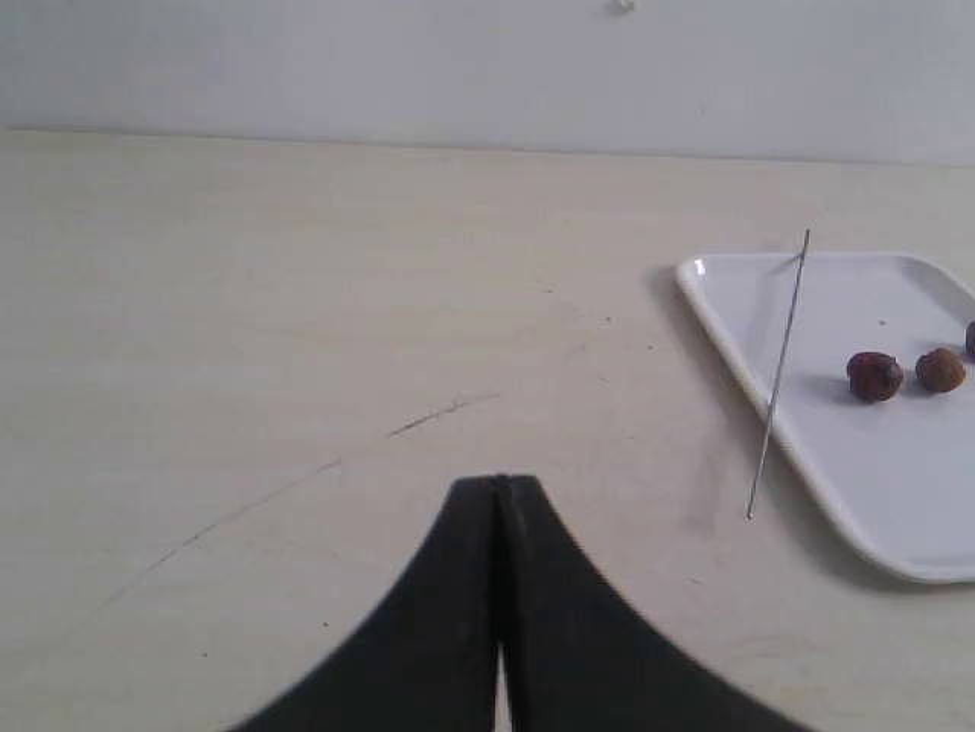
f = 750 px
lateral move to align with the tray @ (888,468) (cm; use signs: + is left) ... -19.8
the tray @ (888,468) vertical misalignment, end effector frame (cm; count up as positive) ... -12.2
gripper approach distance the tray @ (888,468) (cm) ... 22.5
